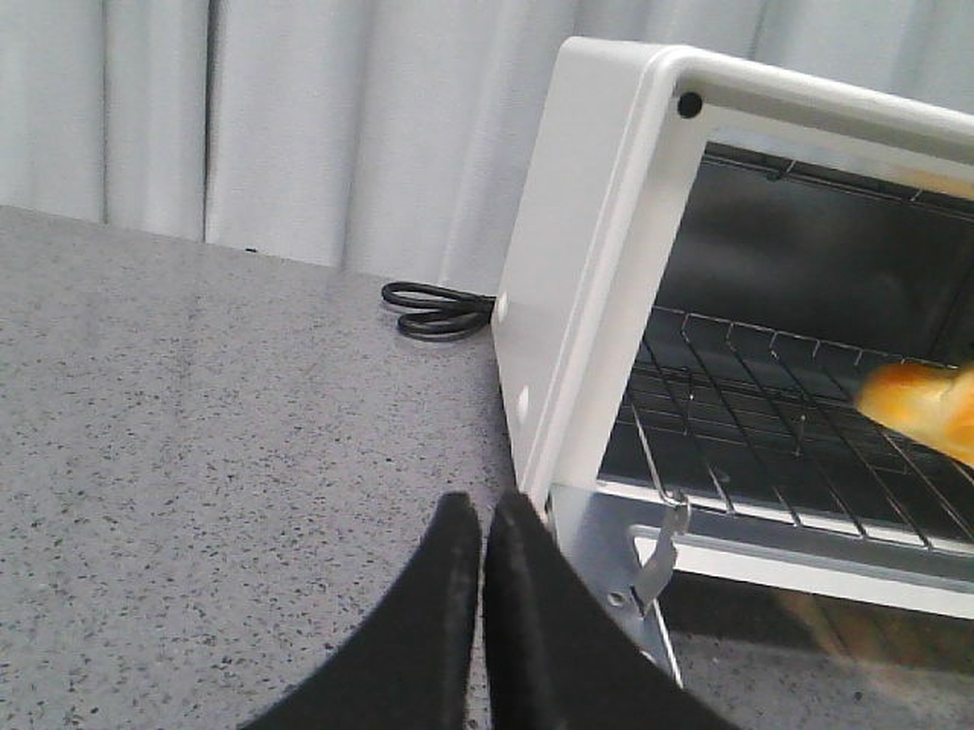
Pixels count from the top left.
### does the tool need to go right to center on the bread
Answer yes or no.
yes

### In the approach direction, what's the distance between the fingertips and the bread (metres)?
approximately 0.173 m

